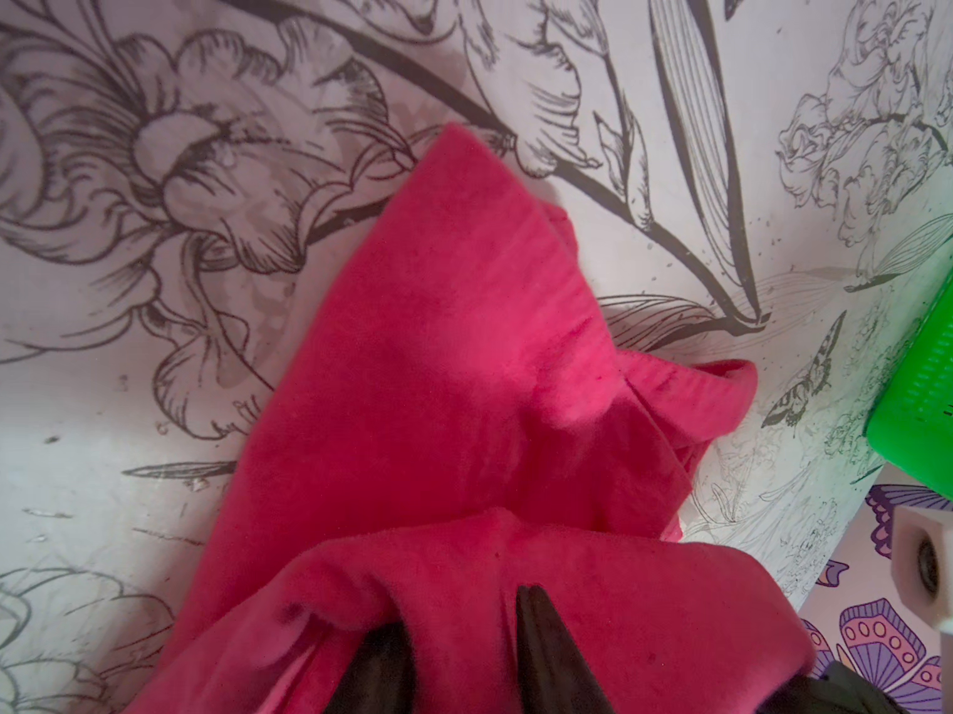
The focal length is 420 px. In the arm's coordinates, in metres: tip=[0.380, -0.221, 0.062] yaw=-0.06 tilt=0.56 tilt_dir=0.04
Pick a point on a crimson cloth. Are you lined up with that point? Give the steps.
Crimson cloth: pixel (472, 455)
Where the gripper would land: (391, 483)
Offset right in the picture ≈ 0.025 m
Offset up in the picture ≈ 0.005 m
Picture right, in the arm's axes = (cos(yaw), sin(yaw)) = (cos(-0.06), sin(-0.06)) = (0.998, -0.060)
Picture up, in the arm's axes = (-sin(yaw), cos(yaw)) = (0.060, 0.998)
Move = offset right · picture right + offset up · picture up = 0.025 · (0.998, -0.060) + 0.005 · (0.060, 0.998) = (0.025, 0.003) m
New position = tip + move = (0.380, -0.221) + (0.025, 0.003) = (0.405, -0.218) m
Length of the move = √(0.025² + 0.003²) = 0.025 m
Lined up (within 0.02 m)? 0.025 ≥ 0.02, so no
